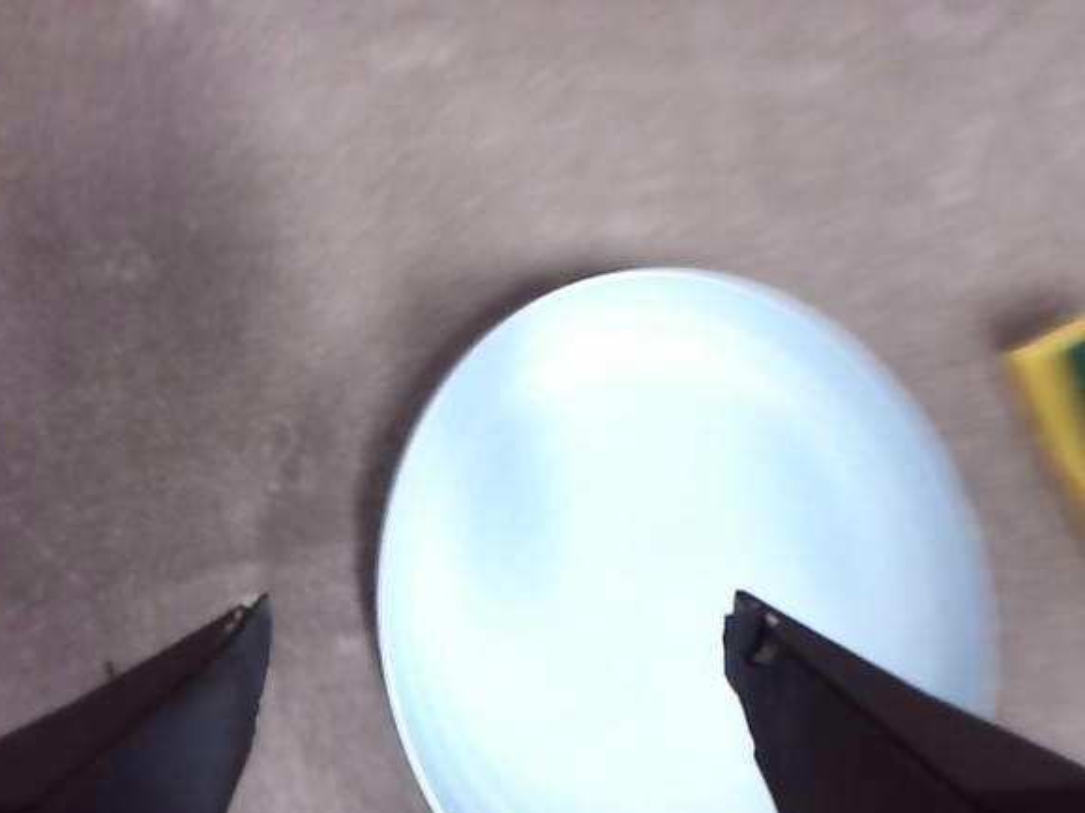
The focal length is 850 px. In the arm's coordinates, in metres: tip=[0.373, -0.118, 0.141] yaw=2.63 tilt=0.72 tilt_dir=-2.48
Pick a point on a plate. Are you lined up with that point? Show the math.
Plate: pixel (683, 583)
Spot straight below the gripper: (358, 681)
Gap right in the image ~ 0.103 m
Gap up in the image ~ 0.031 m
Image right, in the arm's axes = (cos(yaw), sin(yaw)) = (cos(2.63), sin(2.63)) = (-0.872, 0.490)
Image up, in the arm's axes = (-sin(yaw), cos(yaw)) = (-0.490, -0.872)
Move = gap right * image right + gap up * image up = 0.103 * (-0.872, 0.490) + 0.031 * (-0.490, -0.872) = (-0.105, 0.023) m
Target = tip + move = (0.373, -0.118) + (-0.105, 0.023) = (0.268, -0.095) m
Length of the move = sqrt((-0.105)**2 + 0.023**2) = 0.107 m
Lined up (within 0.02 m)? 0.107 >= 0.02, so no
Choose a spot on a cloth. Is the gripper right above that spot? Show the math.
Cloth: pixel (1057, 401)
Spot straight below the gripper: (358, 681)
Gap right in the image ~ 0.261 m
Gap up in the image ~ 0.105 m
Image right, in the arm's axes = (cos(yaw), sin(yaw)) = (cos(2.63), sin(2.63)) = (-0.872, 0.490)
Image up, in the arm's axes = (-sin(yaw), cos(yaw)) = (-0.490, -0.872)
Move = gap right * image right + gap up * image up = 0.261 * (-0.872, 0.490) + 0.105 * (-0.490, -0.872) = (-0.279, 0.036) m
Target = tip + move = (0.373, -0.118) + (-0.279, 0.036) = (0.094, -0.082) m
Length of the move = sqrt((-0.279)**2 + 0.036**2) = 0.281 m
Lined up (within 0.02 m)? 0.281 >= 0.02, so no
